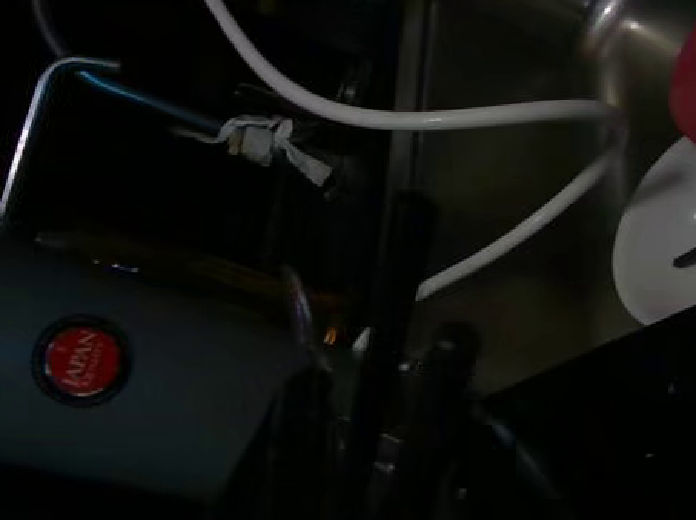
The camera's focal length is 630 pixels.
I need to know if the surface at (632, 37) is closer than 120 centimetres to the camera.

Yes

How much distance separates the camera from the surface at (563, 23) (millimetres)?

The surface at (563, 23) sits about 570 millimetres away.

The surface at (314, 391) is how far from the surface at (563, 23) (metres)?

I'd say 0.568 metres.

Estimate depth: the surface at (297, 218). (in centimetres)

Depth: 55.7 centimetres.

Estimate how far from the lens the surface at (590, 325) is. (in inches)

It's roughly 17.6 inches from the lens.

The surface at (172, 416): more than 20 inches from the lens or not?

No

